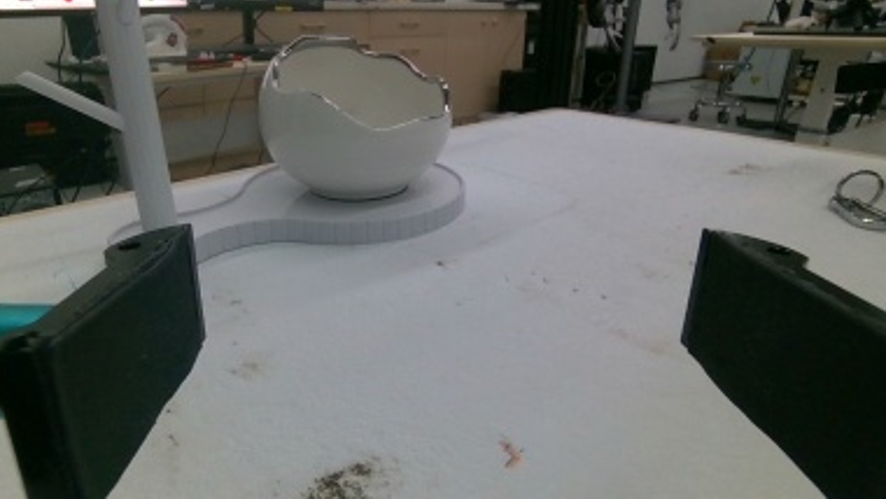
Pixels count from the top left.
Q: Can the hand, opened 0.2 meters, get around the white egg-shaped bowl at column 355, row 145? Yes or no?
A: Yes.
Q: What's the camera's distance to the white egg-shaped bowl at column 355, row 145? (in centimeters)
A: 31.0 centimeters.
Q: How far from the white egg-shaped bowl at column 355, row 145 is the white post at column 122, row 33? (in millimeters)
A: 136 millimeters.
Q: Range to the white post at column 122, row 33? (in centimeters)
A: 25.3 centimeters.
